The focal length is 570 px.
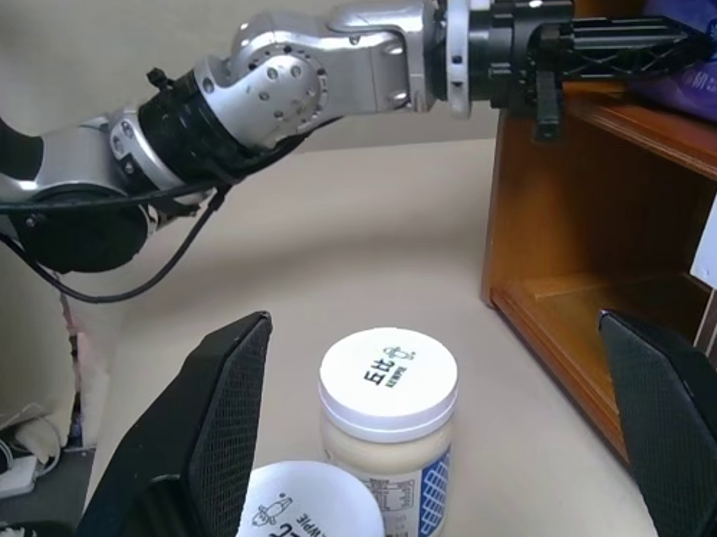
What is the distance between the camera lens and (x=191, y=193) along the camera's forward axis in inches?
13.38

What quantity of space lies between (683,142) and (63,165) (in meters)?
0.31

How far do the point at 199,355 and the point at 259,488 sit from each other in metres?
0.11

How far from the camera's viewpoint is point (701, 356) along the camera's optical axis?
82 millimetres

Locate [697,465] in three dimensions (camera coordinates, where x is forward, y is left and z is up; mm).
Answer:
(70, -44, -26)

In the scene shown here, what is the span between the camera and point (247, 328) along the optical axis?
0.328ft

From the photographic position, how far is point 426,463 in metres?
0.23

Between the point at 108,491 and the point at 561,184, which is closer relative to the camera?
the point at 108,491

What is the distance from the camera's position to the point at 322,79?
0.997 feet

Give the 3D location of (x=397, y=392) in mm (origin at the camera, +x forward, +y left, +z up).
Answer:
(220, -15, -49)

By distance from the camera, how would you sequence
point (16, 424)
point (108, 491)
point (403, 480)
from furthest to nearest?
point (16, 424)
point (403, 480)
point (108, 491)

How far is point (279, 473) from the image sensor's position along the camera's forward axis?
18.7cm

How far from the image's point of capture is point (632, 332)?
9.4cm

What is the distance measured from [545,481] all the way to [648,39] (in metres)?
0.23

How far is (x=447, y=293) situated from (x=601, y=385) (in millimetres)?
161

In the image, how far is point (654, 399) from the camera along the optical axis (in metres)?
0.08

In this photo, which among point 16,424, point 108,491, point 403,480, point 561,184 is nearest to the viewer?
point 108,491

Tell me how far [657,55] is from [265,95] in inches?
7.75

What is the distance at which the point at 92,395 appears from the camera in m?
1.18

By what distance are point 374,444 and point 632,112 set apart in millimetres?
212

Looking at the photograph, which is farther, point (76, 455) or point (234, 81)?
point (76, 455)

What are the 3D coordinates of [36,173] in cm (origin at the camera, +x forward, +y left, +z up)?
(31.6, 17.4, 5.2)

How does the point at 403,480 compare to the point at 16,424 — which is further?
the point at 16,424
